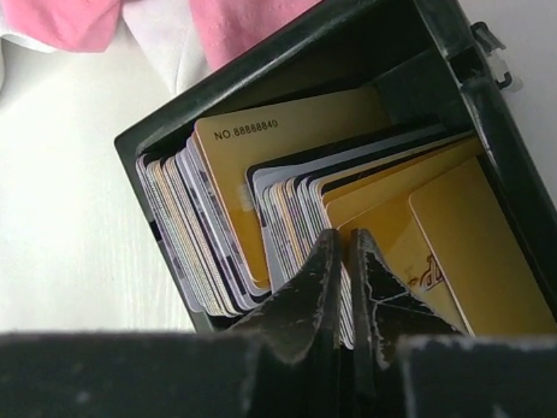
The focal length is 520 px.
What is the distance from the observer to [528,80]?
0.607 ft

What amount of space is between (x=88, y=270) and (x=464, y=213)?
0.767 ft

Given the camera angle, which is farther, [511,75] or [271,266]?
[511,75]

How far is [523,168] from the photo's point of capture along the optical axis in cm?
12.6

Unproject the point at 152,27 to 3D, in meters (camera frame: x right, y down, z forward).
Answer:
(-0.055, -0.080, 0.233)

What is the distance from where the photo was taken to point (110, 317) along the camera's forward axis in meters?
0.32

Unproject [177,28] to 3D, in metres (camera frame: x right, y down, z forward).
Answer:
(-0.042, -0.077, 0.224)

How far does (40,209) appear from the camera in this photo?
327 mm

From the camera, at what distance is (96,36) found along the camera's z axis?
24.7 cm

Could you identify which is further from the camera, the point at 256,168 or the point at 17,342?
the point at 256,168

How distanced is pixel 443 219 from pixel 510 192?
0.089ft

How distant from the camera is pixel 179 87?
0.23 m

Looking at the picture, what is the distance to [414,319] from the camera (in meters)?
0.08

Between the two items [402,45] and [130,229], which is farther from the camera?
[130,229]

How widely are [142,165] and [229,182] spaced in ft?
0.10

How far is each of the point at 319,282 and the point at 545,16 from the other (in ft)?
0.48

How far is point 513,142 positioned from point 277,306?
3.02 inches

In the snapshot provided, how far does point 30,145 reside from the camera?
321 millimetres

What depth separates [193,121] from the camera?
169 mm

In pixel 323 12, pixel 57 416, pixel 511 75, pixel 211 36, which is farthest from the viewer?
pixel 211 36

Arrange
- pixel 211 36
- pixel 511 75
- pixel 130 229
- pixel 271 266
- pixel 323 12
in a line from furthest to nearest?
pixel 130 229
pixel 211 36
pixel 511 75
pixel 271 266
pixel 323 12

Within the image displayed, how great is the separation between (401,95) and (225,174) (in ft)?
0.28

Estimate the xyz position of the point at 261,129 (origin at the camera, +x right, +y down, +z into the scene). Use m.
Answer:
(-0.005, -0.027, 0.177)
